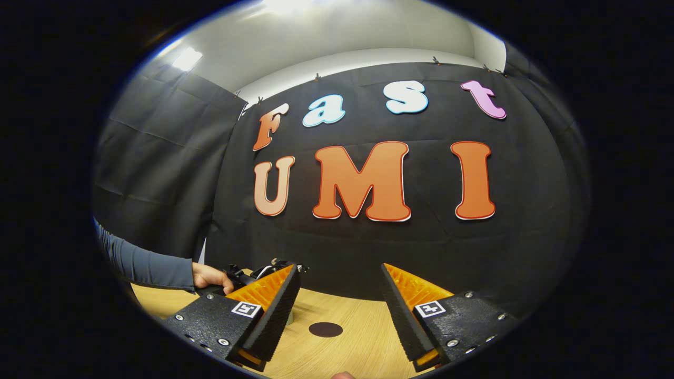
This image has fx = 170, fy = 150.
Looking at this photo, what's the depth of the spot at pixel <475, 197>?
0.383 m
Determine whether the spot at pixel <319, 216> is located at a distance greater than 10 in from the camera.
Yes
